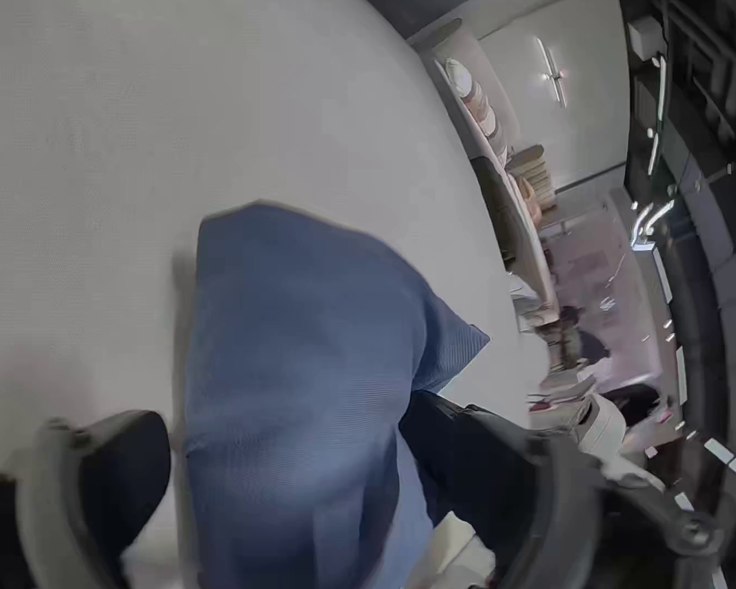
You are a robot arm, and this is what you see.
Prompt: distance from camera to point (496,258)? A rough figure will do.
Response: 0.72 meters

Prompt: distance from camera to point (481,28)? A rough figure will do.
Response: 2.13 meters

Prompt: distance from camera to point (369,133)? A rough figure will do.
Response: 0.30 meters

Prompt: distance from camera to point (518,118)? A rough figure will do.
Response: 3.28 meters

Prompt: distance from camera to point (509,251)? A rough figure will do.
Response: 1.61 meters

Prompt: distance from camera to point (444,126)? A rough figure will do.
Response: 0.73 meters

